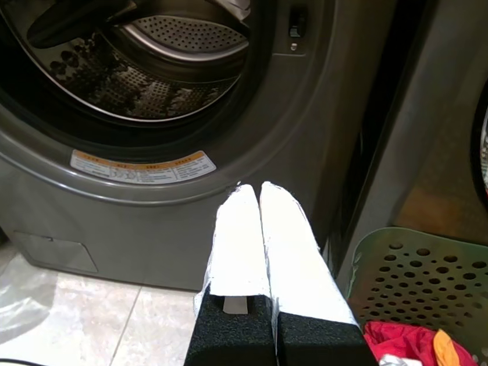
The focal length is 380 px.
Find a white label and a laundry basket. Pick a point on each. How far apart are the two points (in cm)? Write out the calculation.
White label: pixel (188, 167), depth ≈ 61.4 cm
Laundry basket: pixel (436, 283), depth ≈ 61.8 cm
Gap across the image ≈ 45.1 cm
Depth gap = 61.8 - 61.4 = 0.4 cm
Distance = √(gap across the image² + depth gap²) = √(45.1² + 0.4²) = 45.1 cm
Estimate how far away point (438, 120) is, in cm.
43.2
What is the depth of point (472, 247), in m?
0.542
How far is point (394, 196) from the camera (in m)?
0.541
